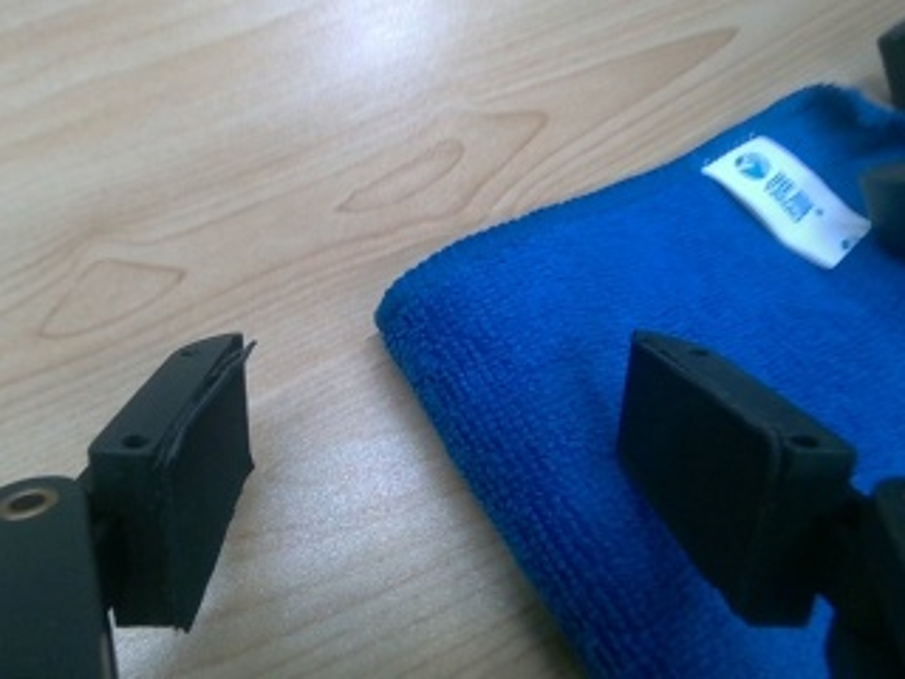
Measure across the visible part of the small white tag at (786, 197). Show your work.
Actual span ≈ 3.3 cm
Endpoints: (735, 151), (847, 251)
Apparent span = √((847 - 735)² + (251 - 151)²) = 150 px
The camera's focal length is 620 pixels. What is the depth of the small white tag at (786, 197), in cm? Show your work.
Distance = focal length · actual span / apparent span = 620 · 3.3 / 150 = 13.6 cm
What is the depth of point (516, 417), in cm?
9.5
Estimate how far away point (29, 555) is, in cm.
5.6
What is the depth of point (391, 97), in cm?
15.8
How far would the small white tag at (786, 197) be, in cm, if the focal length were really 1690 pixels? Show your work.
Distance = focal length · actual span / apparent span = 1690 · 3.3 / 150 = 37.2 cm
